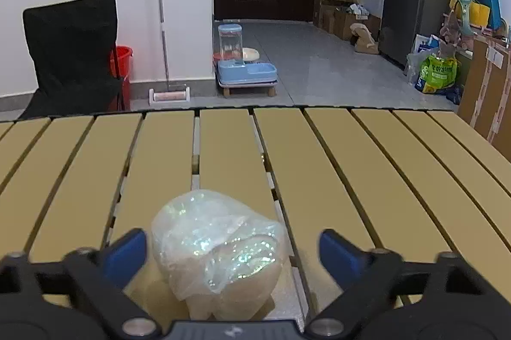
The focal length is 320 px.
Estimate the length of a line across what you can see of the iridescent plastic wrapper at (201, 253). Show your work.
True size ≈ 5.5 cm
Endpoints: (151, 228), (273, 289)
Size in pixels = √((273 - 151)² + (289 - 228)²) = 136 px
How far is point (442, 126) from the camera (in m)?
0.336
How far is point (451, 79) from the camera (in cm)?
175.7
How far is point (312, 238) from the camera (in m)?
0.198
